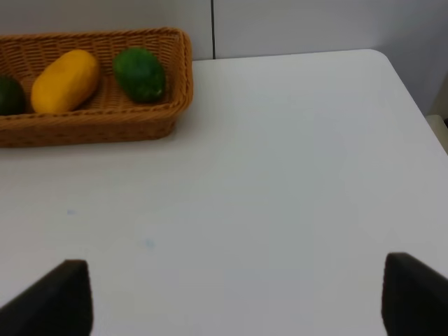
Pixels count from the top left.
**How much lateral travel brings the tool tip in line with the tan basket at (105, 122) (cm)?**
left by 13.9

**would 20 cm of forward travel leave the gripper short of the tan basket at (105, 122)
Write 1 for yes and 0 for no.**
1

